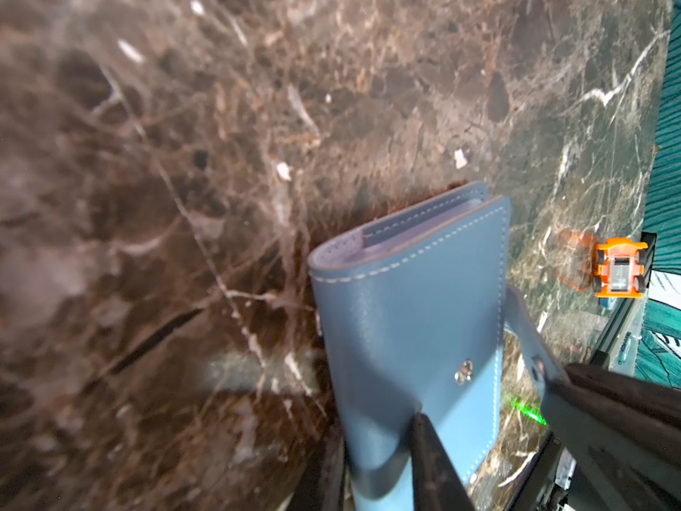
Operator: What's the straight distance from pixel <664, 321> over to pixel <318, 174> (centimetres)? Answer in a sentence.
Robot: The distance from pixel <664, 321> to pixel <318, 174> is 60.3 cm.
Operator: Does pixel <559, 251> sit beyond the 12 cm mark from the camera?
Robot: yes
Operator: If I drew a straight line from pixel <559, 251> to pixel <318, 322>, how long would it be (centimetres)? Answer in a sentence.
Robot: Taking depth into account, pixel <559, 251> and pixel <318, 322> are 17.1 cm apart.
Operator: distance camera pixel <318, 322>
Measure in centimetres. Answer in a sentence.
Robot: Pixel <318, 322> lies at roughly 8.7 cm from the camera.
Operator: Along the viewing direction, how far away is pixel <318, 174> (centimetres)? Answer in a sentence.
Robot: Pixel <318, 174> lies at roughly 7.8 cm from the camera.
